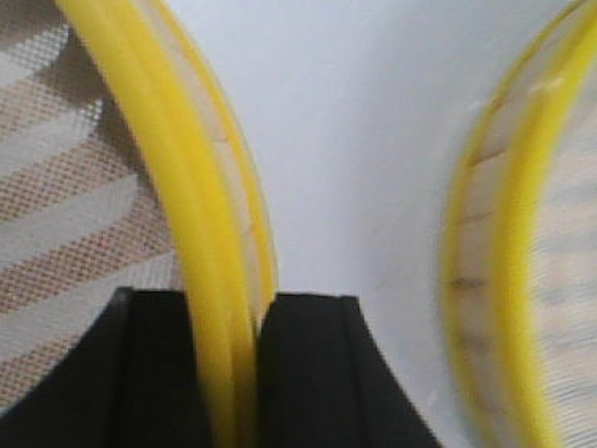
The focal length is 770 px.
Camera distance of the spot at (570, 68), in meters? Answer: About 0.205 meters from the camera.
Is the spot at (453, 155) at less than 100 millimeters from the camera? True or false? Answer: False.
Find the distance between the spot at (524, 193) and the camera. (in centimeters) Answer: It's 20.4 centimeters away.
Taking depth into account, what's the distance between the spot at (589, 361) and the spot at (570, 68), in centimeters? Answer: Around 9.5 centimeters, point to point.
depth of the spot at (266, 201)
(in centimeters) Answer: Maybe 26.8 centimeters.
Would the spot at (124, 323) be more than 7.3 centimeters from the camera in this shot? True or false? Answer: True.
